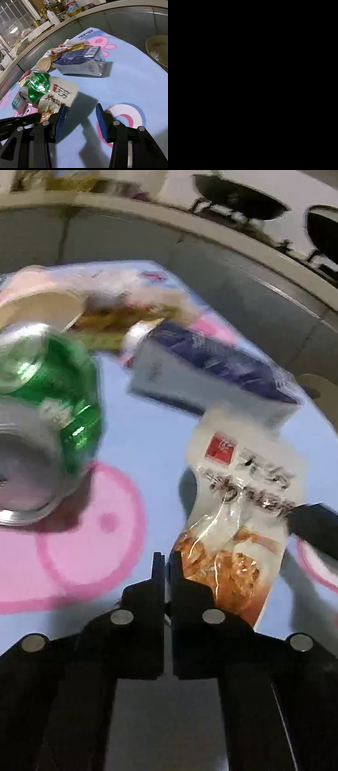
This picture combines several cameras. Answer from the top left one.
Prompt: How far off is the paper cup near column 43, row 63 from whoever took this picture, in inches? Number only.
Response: 10.5

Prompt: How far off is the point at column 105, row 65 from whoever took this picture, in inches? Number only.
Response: 7.5

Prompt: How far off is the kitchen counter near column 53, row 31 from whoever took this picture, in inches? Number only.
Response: 27.5

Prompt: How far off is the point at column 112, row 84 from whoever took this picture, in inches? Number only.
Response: 6.0

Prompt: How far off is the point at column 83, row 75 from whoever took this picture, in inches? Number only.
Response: 7.9

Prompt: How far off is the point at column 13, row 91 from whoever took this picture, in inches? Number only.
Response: 16.6

